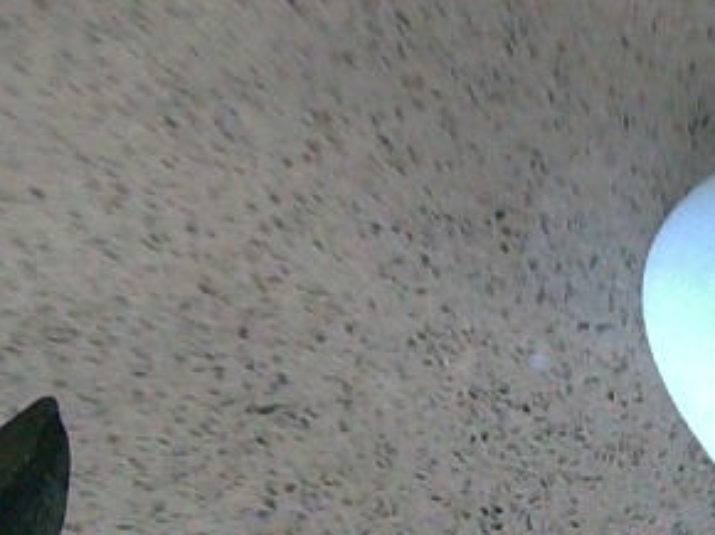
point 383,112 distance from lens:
22 cm
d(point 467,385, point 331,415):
3 cm
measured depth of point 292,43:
22 cm
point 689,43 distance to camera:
22 cm
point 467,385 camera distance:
23 cm
